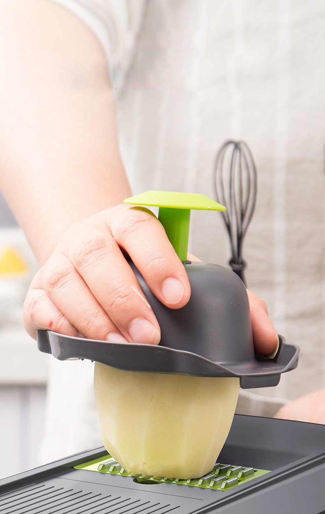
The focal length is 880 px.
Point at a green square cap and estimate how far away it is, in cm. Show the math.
Location: (175, 201)
Edges: (124, 200), (225, 207)
Size in pixels = √((225 − 124)² + (207 − 200)²) = 101 px
Real size ≈ 4.6 cm
Depth = focal length × real size ÷ size in pixels = 880 × 4.6 ÷ 101 = 40.1 cm
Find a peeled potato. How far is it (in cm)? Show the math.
Location: (164, 420)
Edges: (97, 410), (229, 429)
Size in pixels = √((229 − 97)² + (429 − 410)²) = 133 px
Real size ≈ 6.2 cm
Depth = focal length × real size ÷ size in pixels = 880 × 6.2 ÷ 133 = 41.0 cm
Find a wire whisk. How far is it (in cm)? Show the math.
Location: (235, 196)
Edges: (233, 141), (244, 284)
Size in pixels = √((244 − 233)² + (284 − 141)²) = 143 px
Real size ≈ 11.2 cm
Depth = focal length × real size ÷ size in pixels = 880 × 11.2 ÷ 143 = 68.9 cm
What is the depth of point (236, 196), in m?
0.691
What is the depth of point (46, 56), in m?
0.636
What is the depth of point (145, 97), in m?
0.726
